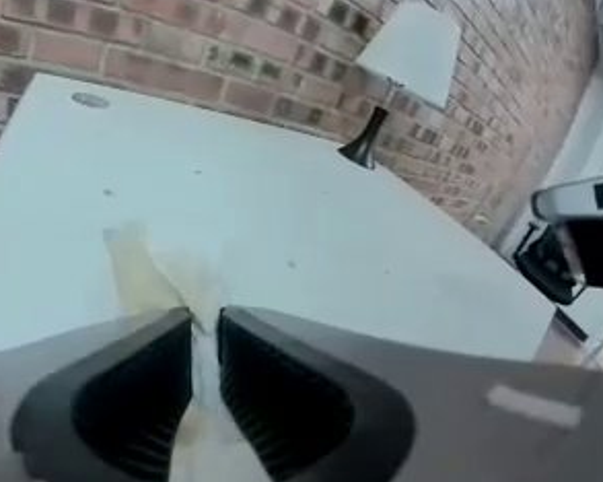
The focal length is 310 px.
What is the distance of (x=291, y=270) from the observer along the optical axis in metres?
0.280

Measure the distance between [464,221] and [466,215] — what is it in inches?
2.33

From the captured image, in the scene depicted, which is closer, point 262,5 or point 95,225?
point 95,225

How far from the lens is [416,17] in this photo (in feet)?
1.759

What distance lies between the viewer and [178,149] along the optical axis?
1.155ft

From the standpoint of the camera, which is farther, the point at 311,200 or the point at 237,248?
the point at 311,200

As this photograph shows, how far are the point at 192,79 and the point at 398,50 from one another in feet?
1.349

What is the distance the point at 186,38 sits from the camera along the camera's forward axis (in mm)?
433

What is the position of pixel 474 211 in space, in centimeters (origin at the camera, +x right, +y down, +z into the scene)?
(105.1, -13.7, 192.3)

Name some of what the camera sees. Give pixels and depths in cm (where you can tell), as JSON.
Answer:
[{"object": "tabletop", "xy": [328, 233], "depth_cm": 36.7}, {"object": "tissue", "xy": [161, 270]}]

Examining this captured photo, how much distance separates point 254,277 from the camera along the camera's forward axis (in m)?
0.249

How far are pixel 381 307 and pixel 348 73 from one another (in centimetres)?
60.0

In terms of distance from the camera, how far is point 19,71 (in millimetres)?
301

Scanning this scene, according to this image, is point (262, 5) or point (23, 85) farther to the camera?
point (262, 5)

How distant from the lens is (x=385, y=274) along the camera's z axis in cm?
35.9

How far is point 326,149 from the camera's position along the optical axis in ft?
2.287

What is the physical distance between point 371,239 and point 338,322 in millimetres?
177

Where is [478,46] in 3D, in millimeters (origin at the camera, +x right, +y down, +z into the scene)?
(662, -613, 951)
